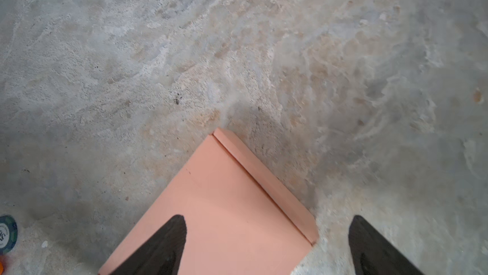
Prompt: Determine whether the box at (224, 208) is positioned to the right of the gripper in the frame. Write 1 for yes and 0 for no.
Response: 0

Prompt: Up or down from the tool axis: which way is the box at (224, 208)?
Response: Down.

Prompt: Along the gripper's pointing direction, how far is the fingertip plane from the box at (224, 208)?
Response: ~0.036 meters.

